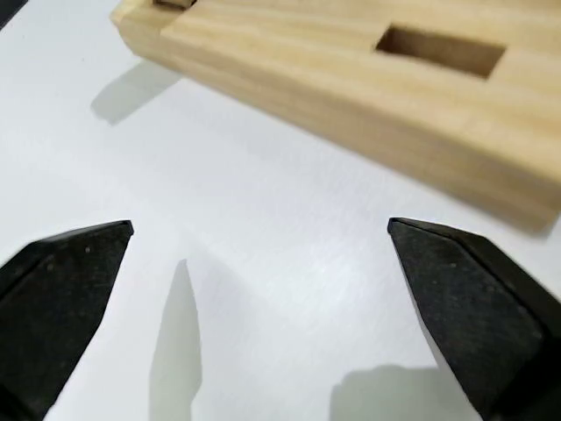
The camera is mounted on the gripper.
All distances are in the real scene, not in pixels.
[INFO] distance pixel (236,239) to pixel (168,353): 0.055 m.
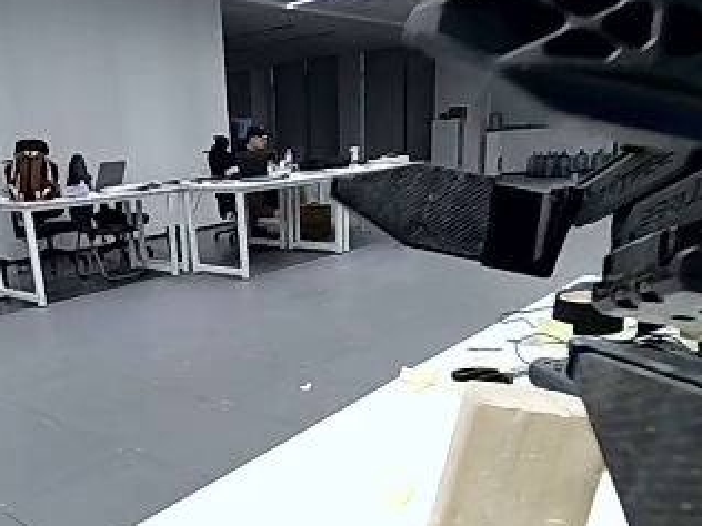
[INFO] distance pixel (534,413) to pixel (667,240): 0.059 m.
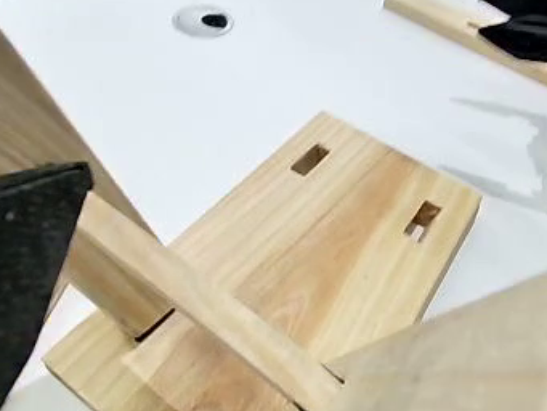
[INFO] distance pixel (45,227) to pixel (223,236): 0.223 m.
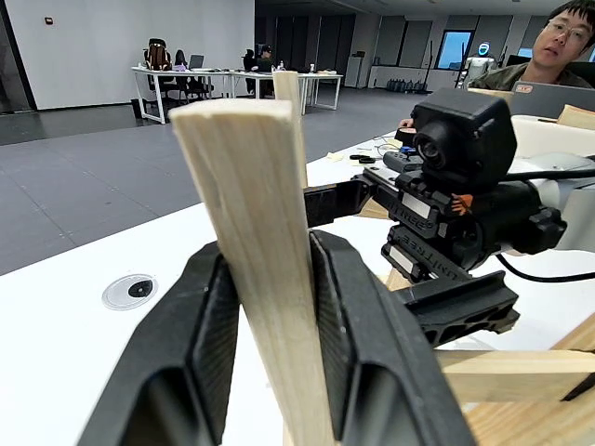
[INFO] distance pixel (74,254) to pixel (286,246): 0.443 m.
